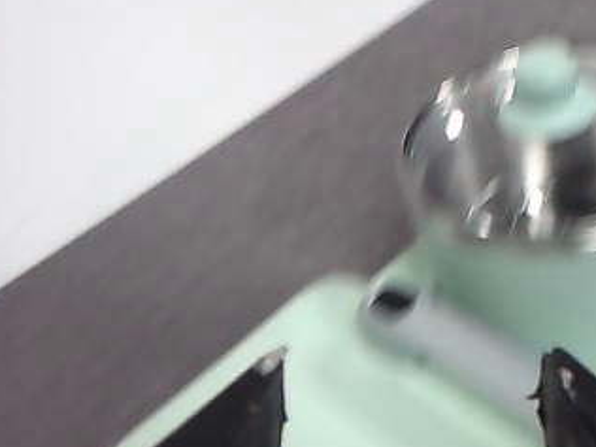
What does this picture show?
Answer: A blurry close view shows a shiny, see-through lid with a knob, pale green surfaces and a grey bar-shaped part, with dark gripper fingers at the bottom edge.
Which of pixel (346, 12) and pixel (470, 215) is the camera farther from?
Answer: Pixel (346, 12) is further away.
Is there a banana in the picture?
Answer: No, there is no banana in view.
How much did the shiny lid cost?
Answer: The photo can't tell us its price.
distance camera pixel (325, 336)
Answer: Roughly 443 millimeters from the viewpoint.
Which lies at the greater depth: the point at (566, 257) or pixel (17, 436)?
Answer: Probably pixel (17, 436).
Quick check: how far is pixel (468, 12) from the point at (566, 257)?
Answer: Roughly 542 millimeters in a straight line.
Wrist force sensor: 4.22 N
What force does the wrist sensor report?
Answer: 4.22 N
